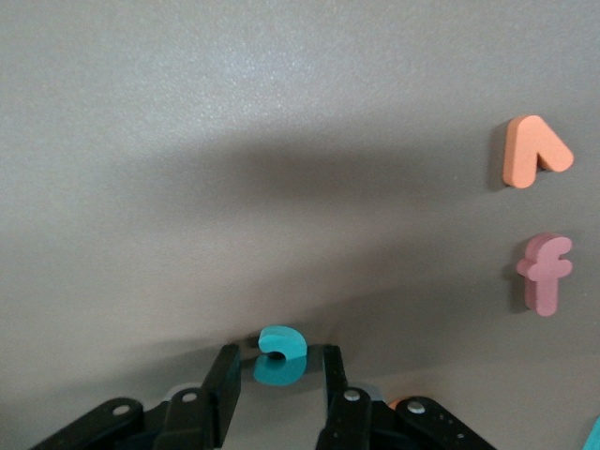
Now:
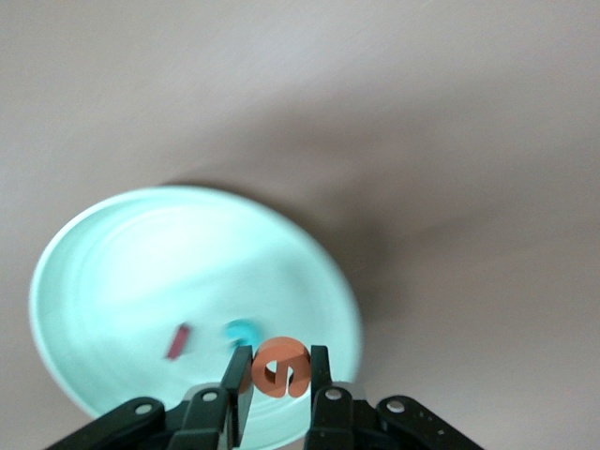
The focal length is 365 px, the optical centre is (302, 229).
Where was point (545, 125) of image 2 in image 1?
[196, 255]
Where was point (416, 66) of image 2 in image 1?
[6, 154]
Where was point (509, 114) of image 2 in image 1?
[146, 236]
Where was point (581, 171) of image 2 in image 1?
[254, 320]
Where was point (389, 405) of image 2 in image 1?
on the gripper
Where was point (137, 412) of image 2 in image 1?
on the gripper
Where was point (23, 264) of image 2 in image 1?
out of view
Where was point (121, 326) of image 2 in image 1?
out of view
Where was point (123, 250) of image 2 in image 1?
out of view
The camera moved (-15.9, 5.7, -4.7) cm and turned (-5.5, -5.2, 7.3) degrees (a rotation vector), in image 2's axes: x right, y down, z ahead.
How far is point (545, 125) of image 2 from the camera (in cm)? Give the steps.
Same point in image 1: (196, 255)
Lens distortion: small
With the camera's turn undone = (196, 255) rotated by (5.5, 5.2, -7.3) degrees = (233, 231)
Shift in x = 233 - 545 = -312 px
Pixels from centre = 233 - 302 = -69 px
Depth = (focal length * move right - pixels from centre * move ahead) / shift = (365 * (-15.9) - (-69) * (-4.7)) / (-312) = (-5803.5 - 324.3) / (-312) = -6127.8 / (-312) = 19.6 cm
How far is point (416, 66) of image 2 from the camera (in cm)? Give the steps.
Same point in image 1: (6, 154)
Lens distortion: small
With the camera's turn undone = (6, 154) rotated by (5.5, 5.2, -7.3) degrees = (44, 158)
Shift in x = 44 - 416 = -372 px
Pixels from centre = 44 - 302 = -258 px
Depth = (focal length * move right - pixels from centre * move ahead) / shift = (365 * (-15.9) - (-258) * (-4.7)) / (-372) = (-5803.5 - 1212.6) / (-372) = -7016.1 / (-372) = 18.9 cm
